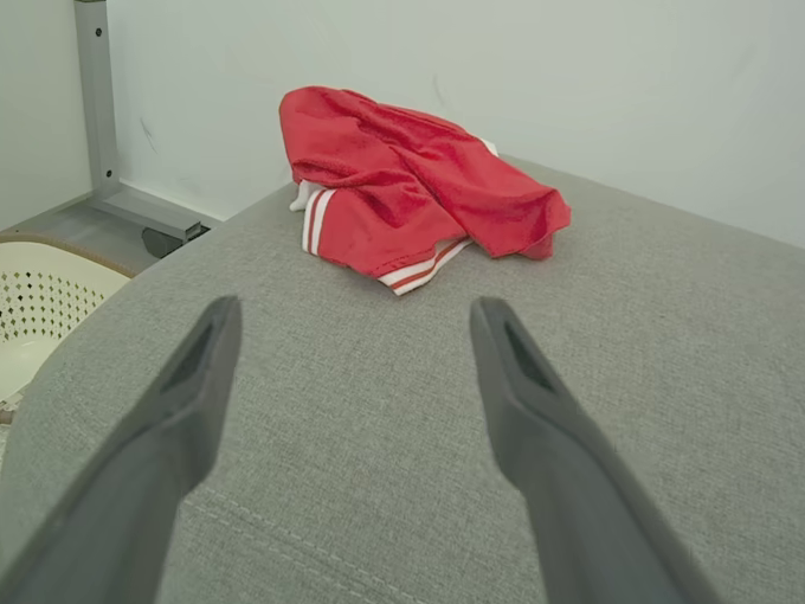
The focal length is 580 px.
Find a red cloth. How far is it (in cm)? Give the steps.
Location: (410, 193)
Endpoints: (286, 143), (526, 256)
Size in pixels = sqrt((526 - 286)^2 + (256 - 143)^2) = 265 px
Real size ≈ 17.0 cm
Distance = focal length * real size / size in pixels = 580 * 17.0 / 265 = 37.2 cm
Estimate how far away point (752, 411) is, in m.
0.284
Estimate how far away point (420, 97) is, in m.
0.726
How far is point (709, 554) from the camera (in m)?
0.231
